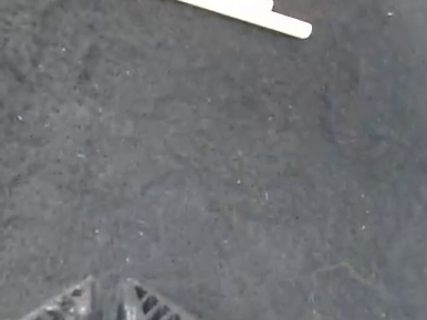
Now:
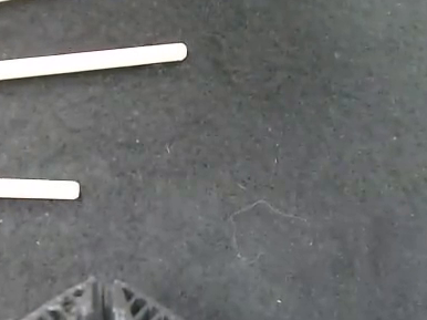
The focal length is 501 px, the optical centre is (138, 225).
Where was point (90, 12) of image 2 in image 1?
[213, 48]
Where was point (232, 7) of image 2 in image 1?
[347, 70]
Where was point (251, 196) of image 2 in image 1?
[335, 256]
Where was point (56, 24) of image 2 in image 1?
[181, 54]
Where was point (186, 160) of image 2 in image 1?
[279, 208]
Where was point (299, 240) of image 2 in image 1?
[373, 309]
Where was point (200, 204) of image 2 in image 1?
[286, 254]
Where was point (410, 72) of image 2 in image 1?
out of view
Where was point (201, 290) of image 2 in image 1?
out of view
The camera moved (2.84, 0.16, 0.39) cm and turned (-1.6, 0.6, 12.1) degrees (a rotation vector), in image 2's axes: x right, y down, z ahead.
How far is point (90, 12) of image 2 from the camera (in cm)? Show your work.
In image 1: (213, 48)
Lens distortion: small
Corrected for the turn = (213, 48) rotated by (1.6, -0.6, -12.1) degrees = (168, 21)
Disparity in x = 168 - 90 = 78 px
Pixels from centre = 168 - 138 = 30 px
Depth = (focal length * move right - pixels from centre * move ahead) / disparity = (501 * 2.84 - 30 * 0.39) / 78 = (1422.84 - 11.7) / 78 = 1411.14 / 78 = 18.1 cm
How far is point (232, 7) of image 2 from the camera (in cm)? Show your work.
In image 1: (347, 70)
Lens distortion: small
Corrected for the turn = (347, 70) rotated by (1.6, -0.6, -12.1) degrees = (304, 15)
Disparity in x = 304 - 232 = 72 px
Pixels from centre = 304 - 138 = 166 px
Depth = (focal length * move right - pixels from centre * move ahead) / disparity = (501 * 2.84 - 166 * 0.39) / 72 = (1422.84 - 64.74) / 72 = 1358.1 / 72 = 18.9 cm
